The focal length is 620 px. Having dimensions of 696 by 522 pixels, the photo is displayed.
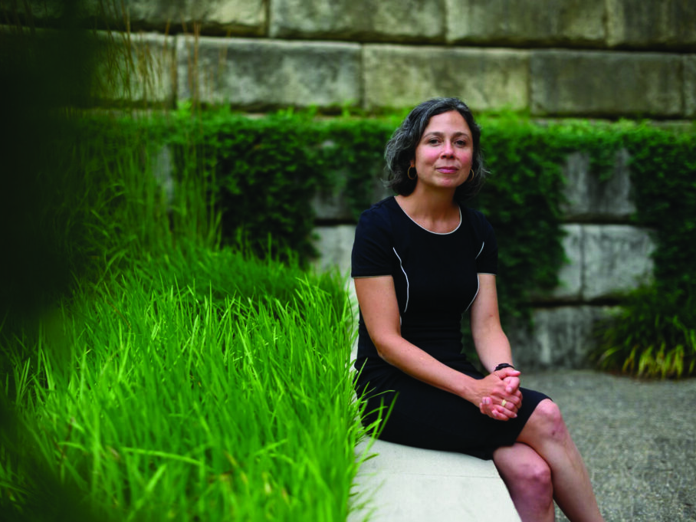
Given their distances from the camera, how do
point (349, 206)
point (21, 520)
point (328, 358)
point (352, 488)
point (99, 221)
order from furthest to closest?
point (349, 206)
point (99, 221)
point (328, 358)
point (352, 488)
point (21, 520)

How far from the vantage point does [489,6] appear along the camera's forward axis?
4.98 meters

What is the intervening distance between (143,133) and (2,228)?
2.97 metres

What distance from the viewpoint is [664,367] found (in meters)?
4.14

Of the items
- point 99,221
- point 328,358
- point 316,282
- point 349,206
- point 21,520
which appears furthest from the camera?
point 349,206

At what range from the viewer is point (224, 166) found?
3.92 metres

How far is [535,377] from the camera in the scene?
4.31 metres

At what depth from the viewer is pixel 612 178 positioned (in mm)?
4491

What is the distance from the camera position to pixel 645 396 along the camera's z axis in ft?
12.6

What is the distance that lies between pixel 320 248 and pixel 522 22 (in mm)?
2555

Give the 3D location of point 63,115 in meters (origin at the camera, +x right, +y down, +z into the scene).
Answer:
(-0.30, -0.15, 0.65)

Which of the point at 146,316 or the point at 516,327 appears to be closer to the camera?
the point at 146,316

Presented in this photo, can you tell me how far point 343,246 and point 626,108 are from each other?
277 centimetres

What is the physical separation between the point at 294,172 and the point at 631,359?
2600 mm

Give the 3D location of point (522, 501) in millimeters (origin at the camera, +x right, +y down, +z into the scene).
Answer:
(476, 657, 1709)

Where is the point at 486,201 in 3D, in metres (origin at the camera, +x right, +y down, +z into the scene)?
(0.94, -0.41, 4.25)

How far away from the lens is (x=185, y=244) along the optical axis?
339 cm

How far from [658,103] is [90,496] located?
546cm

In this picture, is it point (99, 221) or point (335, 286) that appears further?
point (335, 286)

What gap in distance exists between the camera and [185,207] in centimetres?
355

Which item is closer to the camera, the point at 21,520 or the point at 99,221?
the point at 21,520

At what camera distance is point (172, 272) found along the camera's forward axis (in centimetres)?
282

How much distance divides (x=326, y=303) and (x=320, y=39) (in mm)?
2874
